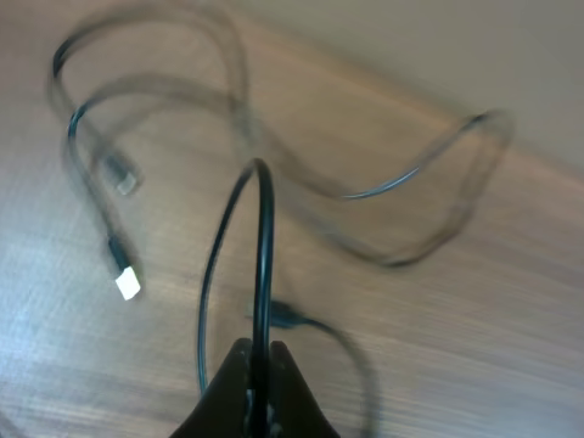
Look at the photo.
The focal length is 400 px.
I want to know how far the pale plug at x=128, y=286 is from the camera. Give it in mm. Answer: The depth is 207mm.
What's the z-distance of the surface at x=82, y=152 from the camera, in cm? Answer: It's 21.8cm away.
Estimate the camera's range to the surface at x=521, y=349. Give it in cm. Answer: About 27.9cm from the camera.
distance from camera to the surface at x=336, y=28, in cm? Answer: It's roughly 27.5cm from the lens.
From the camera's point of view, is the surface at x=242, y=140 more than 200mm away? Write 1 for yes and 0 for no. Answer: 1
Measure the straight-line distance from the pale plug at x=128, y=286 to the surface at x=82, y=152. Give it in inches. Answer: Estimated: 3.2in.
